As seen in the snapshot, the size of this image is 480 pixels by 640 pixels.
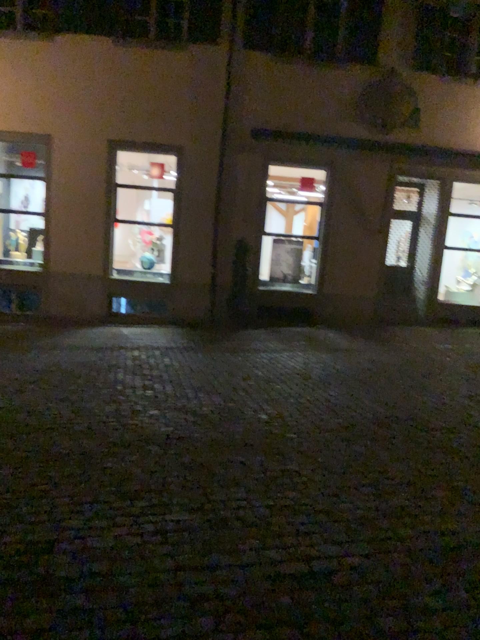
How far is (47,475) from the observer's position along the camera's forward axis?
12.6ft

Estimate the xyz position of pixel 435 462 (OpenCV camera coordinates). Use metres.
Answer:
(1.58, 1.20, 4.31)

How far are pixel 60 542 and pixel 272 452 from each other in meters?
1.99

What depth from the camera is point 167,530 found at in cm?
311

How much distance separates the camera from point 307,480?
3.89m

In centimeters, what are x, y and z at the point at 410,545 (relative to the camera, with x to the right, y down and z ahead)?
(96, 130, 300)

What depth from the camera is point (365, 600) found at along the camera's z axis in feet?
8.21

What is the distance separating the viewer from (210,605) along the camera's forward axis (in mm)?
2441

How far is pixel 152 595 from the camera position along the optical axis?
2490mm

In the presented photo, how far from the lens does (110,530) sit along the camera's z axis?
121 inches

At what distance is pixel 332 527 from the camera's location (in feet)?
10.5

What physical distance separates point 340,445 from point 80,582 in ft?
8.74

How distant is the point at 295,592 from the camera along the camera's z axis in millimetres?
2557

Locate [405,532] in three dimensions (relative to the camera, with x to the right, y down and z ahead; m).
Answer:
(0.97, 1.29, 3.14)
